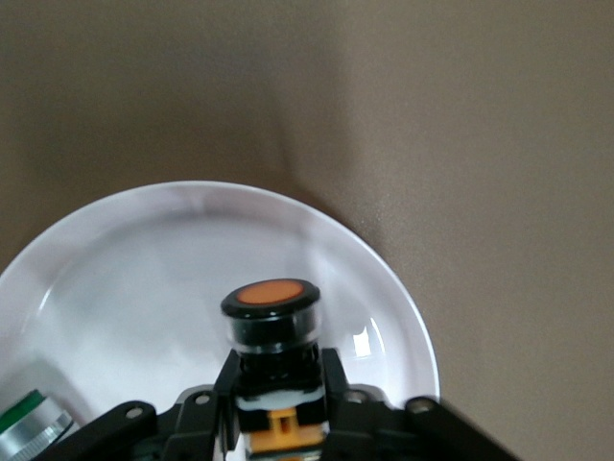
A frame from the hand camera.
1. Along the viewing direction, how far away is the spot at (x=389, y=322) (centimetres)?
15.2
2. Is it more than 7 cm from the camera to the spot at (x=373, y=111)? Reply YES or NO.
YES.
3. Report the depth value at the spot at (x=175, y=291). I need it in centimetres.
15.2
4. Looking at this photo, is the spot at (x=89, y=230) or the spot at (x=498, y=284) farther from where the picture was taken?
spot at (x=498, y=284)
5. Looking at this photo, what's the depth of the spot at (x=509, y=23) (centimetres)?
14.4
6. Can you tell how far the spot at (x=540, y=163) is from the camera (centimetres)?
15.3
